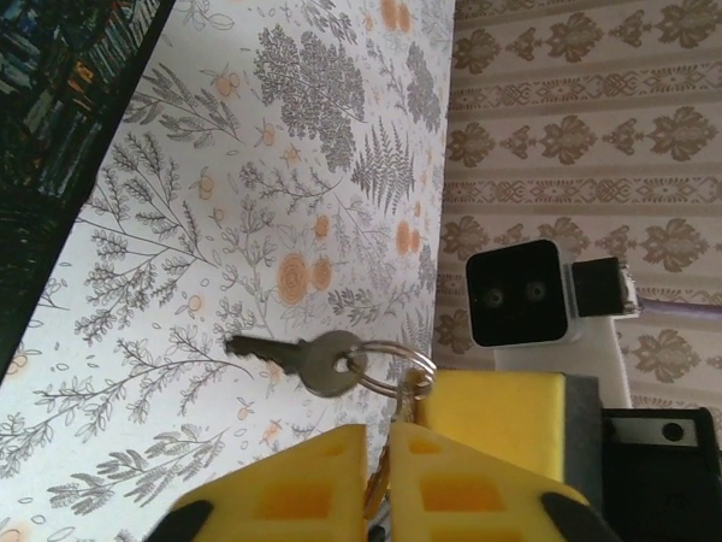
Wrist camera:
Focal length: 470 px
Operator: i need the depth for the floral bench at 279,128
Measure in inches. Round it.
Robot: about 13 in
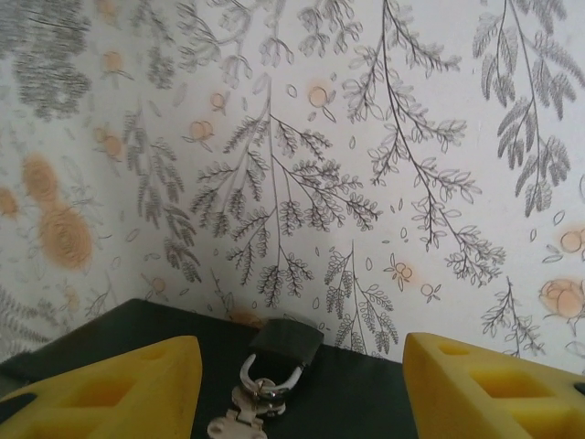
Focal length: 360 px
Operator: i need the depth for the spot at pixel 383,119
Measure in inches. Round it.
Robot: about 7 in
